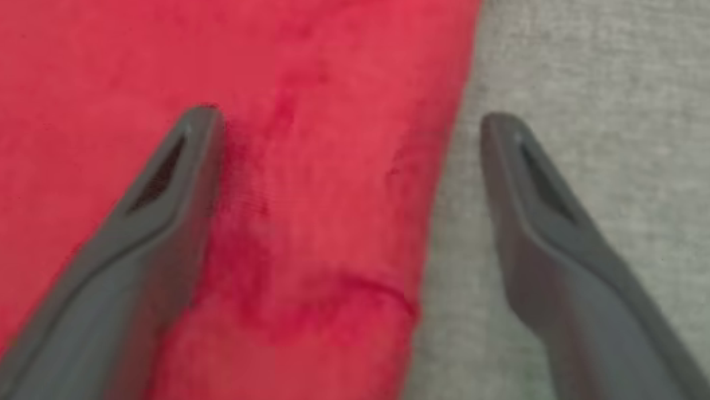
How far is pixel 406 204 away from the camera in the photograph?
0.098m

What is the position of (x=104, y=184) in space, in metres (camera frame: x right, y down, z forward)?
(-0.040, -0.003, 0.104)

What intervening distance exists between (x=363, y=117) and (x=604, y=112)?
0.137 ft

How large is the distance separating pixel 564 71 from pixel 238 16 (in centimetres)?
5.9

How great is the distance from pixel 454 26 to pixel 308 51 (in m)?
0.026

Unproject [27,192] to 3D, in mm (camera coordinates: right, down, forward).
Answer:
(-52, -1, 105)

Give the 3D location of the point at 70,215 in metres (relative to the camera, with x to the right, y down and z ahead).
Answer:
(-0.044, 0.002, 0.102)

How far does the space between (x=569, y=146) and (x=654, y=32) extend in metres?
0.029

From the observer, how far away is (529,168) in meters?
0.095

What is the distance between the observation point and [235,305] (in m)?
0.094

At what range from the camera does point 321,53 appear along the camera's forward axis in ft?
0.355

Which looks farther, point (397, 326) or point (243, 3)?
point (243, 3)

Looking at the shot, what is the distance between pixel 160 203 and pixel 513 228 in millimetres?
46

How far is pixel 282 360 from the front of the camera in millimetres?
91

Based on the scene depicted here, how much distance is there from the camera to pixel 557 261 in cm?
8.0

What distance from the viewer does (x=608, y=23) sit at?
0.382 feet

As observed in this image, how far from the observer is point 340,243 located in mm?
95

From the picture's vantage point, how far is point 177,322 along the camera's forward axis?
0.094 metres

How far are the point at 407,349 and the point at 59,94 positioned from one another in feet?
0.234

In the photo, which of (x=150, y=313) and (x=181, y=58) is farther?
(x=181, y=58)
